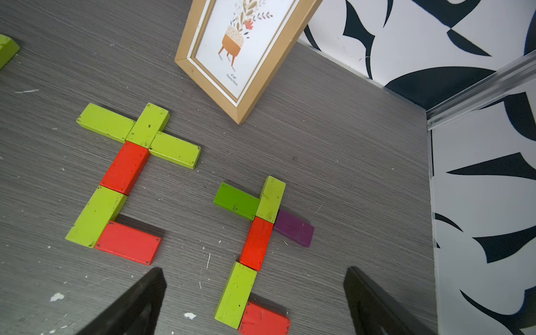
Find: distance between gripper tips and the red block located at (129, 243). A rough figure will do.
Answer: 0.19 m
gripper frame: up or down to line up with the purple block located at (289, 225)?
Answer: down
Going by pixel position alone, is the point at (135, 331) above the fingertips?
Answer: no
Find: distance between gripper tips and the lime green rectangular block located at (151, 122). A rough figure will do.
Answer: 0.24 m
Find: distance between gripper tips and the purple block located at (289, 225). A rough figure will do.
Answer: 0.18 m
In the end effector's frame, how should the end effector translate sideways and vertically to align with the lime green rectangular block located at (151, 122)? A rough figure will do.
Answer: left 0.15 m, up 0.03 m
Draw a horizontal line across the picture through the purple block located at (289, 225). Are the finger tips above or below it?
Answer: below
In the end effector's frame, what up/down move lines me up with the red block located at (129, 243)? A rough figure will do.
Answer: down 0.08 m
